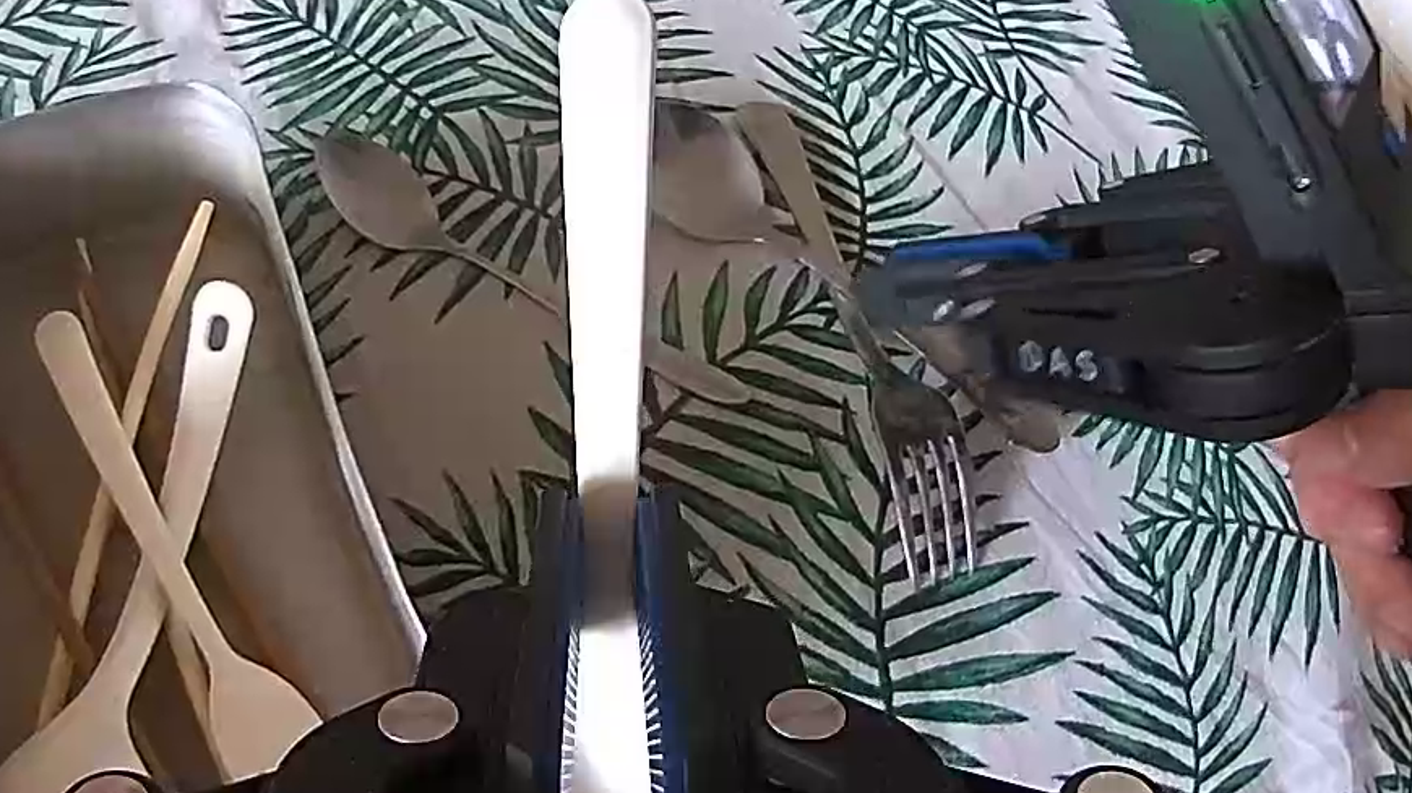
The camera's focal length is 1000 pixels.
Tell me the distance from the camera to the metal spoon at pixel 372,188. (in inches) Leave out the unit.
11.9
